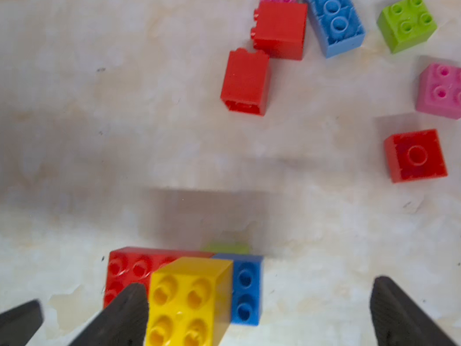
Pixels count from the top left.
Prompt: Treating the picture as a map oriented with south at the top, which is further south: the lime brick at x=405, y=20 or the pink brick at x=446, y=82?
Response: the lime brick

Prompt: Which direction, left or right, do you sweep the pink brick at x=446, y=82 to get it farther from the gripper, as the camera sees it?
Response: right

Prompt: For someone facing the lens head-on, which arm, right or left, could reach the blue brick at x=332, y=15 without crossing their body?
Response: left

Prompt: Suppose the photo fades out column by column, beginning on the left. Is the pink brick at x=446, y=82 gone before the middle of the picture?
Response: no

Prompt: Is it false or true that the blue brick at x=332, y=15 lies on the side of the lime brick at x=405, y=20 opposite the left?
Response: false

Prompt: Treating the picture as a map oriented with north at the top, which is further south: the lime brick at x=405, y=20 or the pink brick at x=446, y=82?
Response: the pink brick

